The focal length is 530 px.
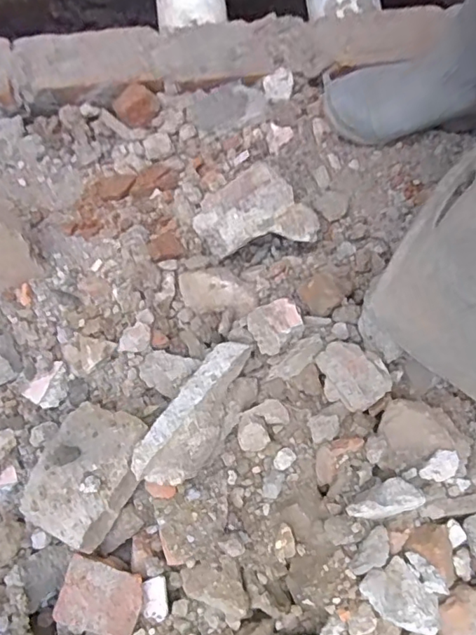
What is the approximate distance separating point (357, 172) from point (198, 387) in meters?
0.405

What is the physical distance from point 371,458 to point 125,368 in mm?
321

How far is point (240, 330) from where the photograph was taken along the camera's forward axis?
670 mm

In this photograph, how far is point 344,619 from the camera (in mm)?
500

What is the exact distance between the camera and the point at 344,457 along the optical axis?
1.914 feet

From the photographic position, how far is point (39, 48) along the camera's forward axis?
0.891 meters

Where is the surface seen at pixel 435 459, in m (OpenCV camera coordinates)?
(0.220, 0.164, 0.576)

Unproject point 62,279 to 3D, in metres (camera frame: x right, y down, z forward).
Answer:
(-0.228, -0.036, 0.712)

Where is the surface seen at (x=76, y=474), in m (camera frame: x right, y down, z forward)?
(-0.186, 0.185, 0.579)

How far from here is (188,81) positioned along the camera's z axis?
88.1cm

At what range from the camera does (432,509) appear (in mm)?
565

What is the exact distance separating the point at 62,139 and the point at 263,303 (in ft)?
1.336

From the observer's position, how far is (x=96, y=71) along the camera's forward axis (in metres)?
0.882

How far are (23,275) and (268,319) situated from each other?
313 millimetres

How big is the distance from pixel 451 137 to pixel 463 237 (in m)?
0.218

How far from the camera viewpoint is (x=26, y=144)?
868 mm

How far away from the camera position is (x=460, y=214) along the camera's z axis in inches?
28.26

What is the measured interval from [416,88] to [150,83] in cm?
36.7
